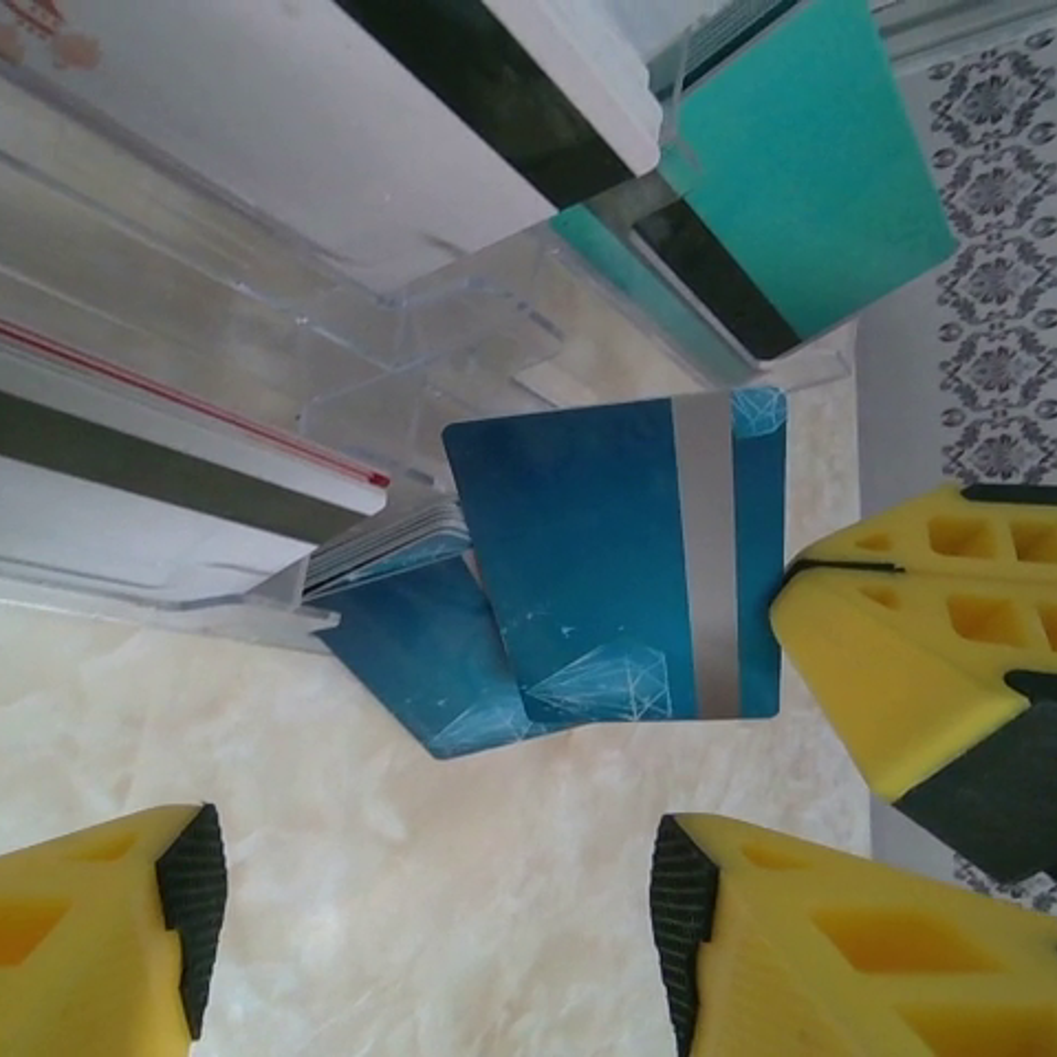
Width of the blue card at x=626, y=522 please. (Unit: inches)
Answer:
about 2.1 inches
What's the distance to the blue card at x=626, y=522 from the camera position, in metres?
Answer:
about 0.152 metres
